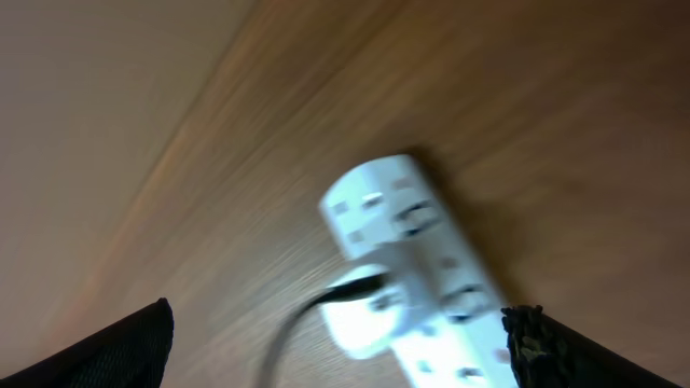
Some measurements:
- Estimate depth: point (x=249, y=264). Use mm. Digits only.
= 339
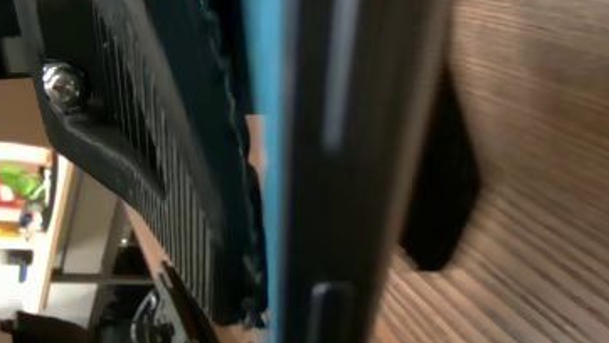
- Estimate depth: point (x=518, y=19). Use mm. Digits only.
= 229
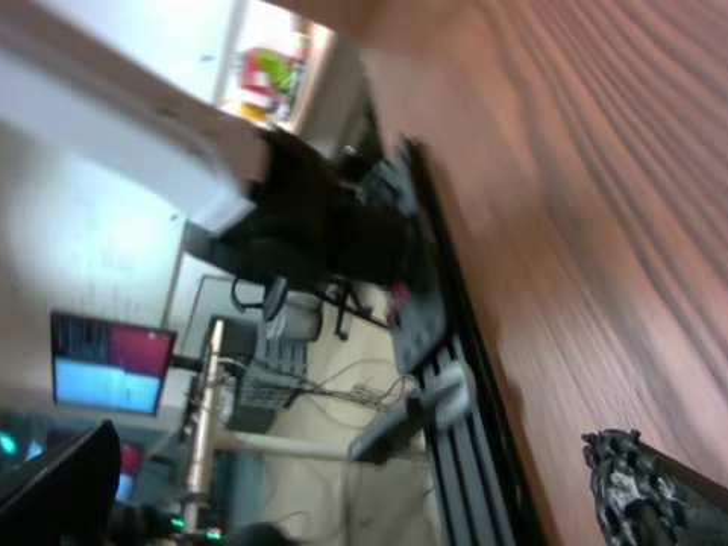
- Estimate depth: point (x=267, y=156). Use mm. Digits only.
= 315
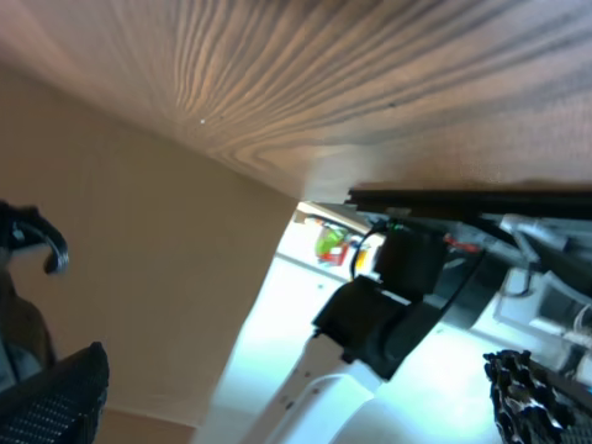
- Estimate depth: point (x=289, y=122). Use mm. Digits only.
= 319
